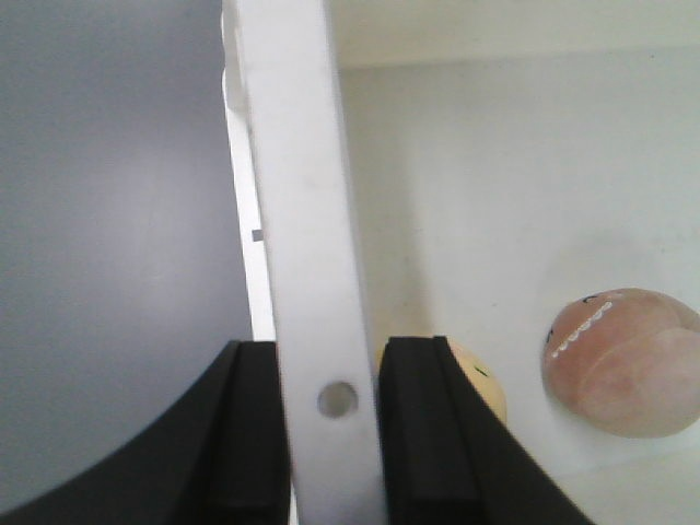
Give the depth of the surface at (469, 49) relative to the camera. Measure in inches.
13.0 in
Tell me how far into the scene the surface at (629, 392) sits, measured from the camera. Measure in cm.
27.2 cm
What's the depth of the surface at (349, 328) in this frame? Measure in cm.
8.0 cm
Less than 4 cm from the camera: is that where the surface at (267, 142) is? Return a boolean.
false
